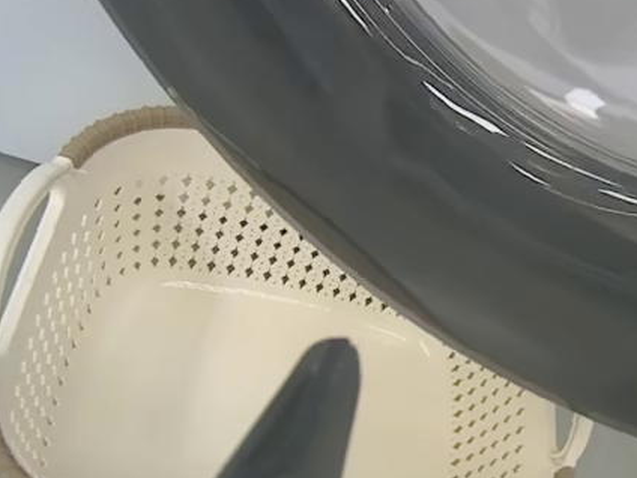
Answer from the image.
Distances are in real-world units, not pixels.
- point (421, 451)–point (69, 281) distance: 24.1 centimetres.
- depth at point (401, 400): 53.0 centimetres.
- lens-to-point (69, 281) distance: 44.9 centimetres.
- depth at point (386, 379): 53.7 centimetres.
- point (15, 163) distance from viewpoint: 53.2 centimetres.
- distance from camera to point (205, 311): 52.5 centimetres.
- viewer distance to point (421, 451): 50.6 centimetres.
